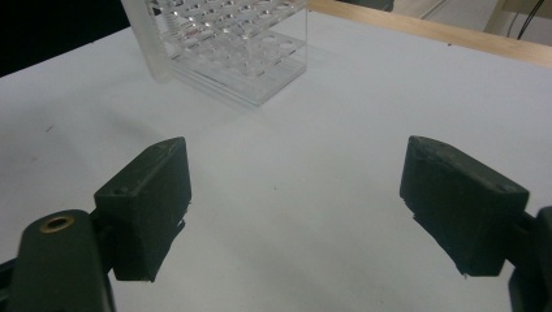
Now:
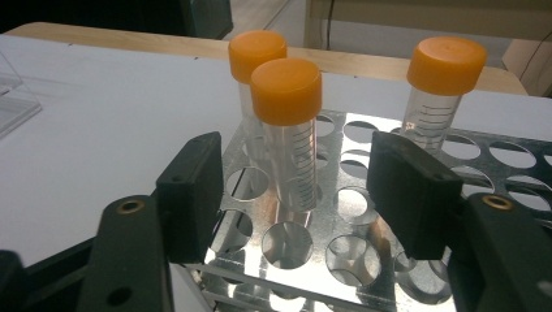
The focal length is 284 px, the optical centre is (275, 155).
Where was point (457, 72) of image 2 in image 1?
out of view
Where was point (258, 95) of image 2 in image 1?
out of view
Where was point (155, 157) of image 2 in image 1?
hidden
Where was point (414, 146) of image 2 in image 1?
on the gripper
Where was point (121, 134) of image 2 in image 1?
[392, 113]
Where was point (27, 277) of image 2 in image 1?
on the gripper
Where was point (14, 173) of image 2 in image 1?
[302, 127]
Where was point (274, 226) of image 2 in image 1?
out of view
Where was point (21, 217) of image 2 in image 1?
[322, 172]
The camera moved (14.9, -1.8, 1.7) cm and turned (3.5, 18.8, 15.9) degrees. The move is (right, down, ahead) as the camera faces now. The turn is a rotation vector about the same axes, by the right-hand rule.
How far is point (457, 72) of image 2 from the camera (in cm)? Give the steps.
Match in image 1: out of view, so can't triangulate
Estimated depth ≈ 8.4 cm
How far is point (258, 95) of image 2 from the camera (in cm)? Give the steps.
Match in image 1: out of view, so can't triangulate
Estimated depth ≈ 7.9 cm
